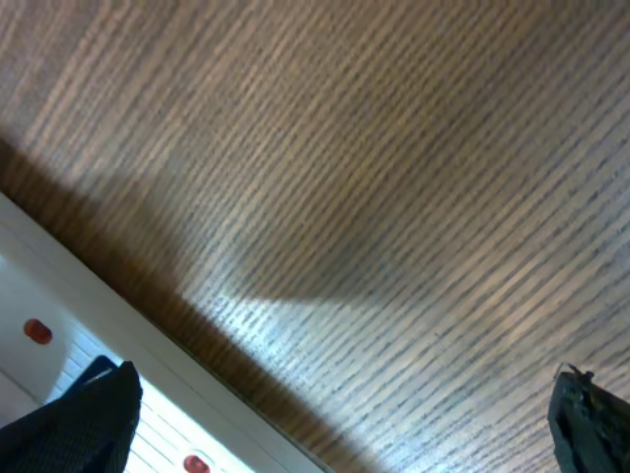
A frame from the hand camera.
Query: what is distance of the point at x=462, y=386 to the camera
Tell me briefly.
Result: The depth is 113 millimeters.
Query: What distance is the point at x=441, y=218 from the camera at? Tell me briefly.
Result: The point at x=441, y=218 sits about 104 millimeters away.
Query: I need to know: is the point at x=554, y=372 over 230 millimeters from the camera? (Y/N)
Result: N
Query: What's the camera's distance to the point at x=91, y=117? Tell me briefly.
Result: It's 121 millimeters away.
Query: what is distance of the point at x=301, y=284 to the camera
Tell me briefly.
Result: Somewhere near 118 millimeters.
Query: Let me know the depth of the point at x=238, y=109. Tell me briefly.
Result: Estimated at 110 millimeters.
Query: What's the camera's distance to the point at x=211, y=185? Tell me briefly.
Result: It's 117 millimeters away.
